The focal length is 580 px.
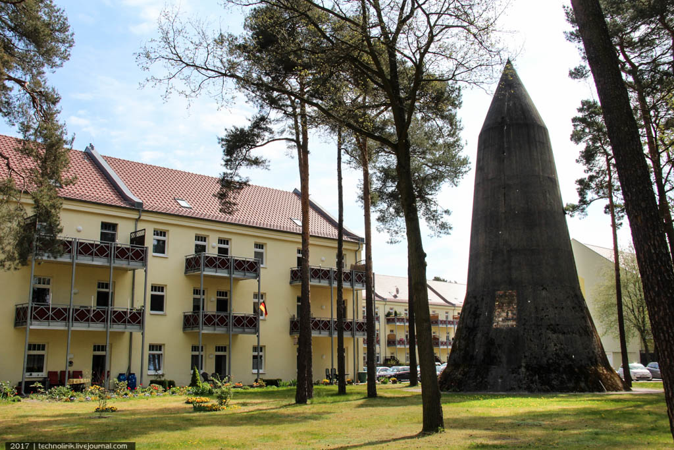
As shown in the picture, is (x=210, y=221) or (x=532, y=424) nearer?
(x=532, y=424)

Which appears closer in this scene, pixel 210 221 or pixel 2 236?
pixel 2 236

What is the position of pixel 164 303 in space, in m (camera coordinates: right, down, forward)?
(-8.15, 3.69, 27.30)

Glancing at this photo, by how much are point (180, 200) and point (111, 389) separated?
9808 millimetres

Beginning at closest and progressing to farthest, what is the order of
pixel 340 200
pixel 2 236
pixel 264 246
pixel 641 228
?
pixel 641 228
pixel 2 236
pixel 340 200
pixel 264 246

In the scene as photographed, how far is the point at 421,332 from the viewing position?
408 inches

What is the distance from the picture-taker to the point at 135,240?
86.4ft

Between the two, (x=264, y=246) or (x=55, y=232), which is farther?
(x=264, y=246)

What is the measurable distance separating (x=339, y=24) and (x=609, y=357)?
4931 centimetres

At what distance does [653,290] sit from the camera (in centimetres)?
636

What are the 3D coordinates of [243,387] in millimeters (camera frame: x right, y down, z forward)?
(-4200, 7280, 25922)

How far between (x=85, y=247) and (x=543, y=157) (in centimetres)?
1837

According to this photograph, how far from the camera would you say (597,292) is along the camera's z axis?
163 feet

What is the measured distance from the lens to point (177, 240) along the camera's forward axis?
1106 inches

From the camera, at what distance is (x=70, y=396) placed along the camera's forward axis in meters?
19.1

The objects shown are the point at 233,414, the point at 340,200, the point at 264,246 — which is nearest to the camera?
the point at 233,414

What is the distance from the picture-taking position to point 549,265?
1980 centimetres

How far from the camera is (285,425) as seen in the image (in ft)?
38.0

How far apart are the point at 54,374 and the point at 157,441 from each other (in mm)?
16355

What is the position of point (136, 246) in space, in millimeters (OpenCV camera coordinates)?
(-8731, 946, 25219)

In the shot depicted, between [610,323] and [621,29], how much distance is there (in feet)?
118

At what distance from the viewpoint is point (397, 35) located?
1120 centimetres

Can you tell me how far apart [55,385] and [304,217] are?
12.5 meters
